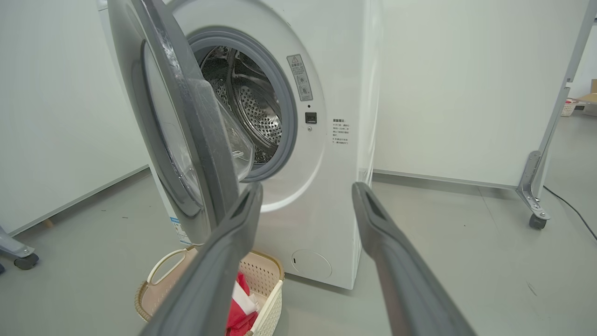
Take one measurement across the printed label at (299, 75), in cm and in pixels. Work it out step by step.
Real span ≈ 7.7 cm
Edges: (293, 55), (307, 100)
Span in pixels = sqrt((307 - 293)^2 + (100 - 55)^2) = 47 px
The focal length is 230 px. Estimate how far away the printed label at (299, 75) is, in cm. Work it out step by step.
Depth = focal length * real span / span in pixels = 230 * 7.7 / 47 = 37.7 cm
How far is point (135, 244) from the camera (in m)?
0.840
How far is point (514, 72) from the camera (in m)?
0.739
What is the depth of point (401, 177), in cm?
114.6
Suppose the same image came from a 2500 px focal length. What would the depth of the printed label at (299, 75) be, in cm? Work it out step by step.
Depth = focal length * real span / span in pixels = 2500 * 7.7 / 47 = 409.6 cm
